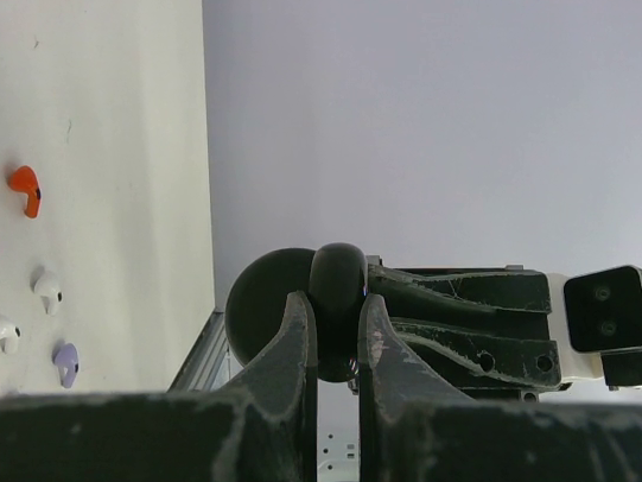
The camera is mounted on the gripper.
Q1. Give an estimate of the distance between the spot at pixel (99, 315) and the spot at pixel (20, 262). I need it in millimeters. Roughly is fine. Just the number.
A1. 110

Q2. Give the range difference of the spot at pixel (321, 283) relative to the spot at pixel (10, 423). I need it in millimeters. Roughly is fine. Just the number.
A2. 109

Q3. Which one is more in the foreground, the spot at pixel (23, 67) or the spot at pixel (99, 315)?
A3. spot at pixel (23, 67)

